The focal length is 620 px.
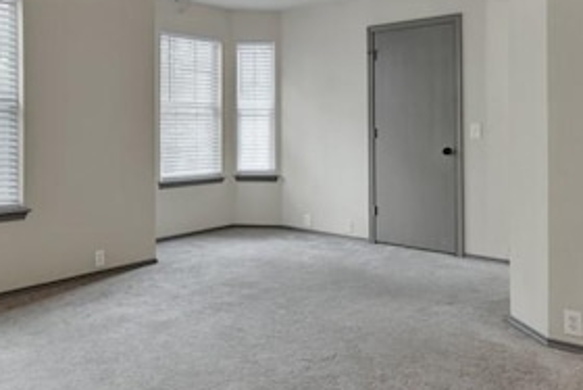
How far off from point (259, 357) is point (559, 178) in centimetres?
184

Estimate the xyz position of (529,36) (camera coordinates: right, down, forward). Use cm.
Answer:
(133, -91, 366)

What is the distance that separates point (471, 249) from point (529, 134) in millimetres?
2383

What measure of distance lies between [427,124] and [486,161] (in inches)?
24.8

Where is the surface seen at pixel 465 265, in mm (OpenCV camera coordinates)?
(1432, 570, 5603)

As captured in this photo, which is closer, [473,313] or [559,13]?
[559,13]

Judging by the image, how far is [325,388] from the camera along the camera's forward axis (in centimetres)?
298

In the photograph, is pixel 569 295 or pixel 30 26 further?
pixel 30 26

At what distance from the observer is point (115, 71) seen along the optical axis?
15.8 ft

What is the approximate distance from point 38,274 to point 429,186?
3.61 metres

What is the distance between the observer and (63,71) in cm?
444

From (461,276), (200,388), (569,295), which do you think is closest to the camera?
(200,388)

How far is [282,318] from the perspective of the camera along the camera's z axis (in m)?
4.01

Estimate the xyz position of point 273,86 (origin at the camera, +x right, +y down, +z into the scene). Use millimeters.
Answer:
(-228, -1270, 7134)

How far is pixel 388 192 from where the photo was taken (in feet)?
20.9

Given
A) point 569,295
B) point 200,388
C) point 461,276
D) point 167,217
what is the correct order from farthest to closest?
1. point 167,217
2. point 461,276
3. point 569,295
4. point 200,388

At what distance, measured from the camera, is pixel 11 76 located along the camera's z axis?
413cm

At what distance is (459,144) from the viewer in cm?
589

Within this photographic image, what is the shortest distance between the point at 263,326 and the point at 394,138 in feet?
9.91

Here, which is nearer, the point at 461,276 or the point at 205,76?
the point at 461,276

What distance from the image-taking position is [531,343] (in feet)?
12.2

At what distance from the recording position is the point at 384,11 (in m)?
6.23

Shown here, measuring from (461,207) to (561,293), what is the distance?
239cm
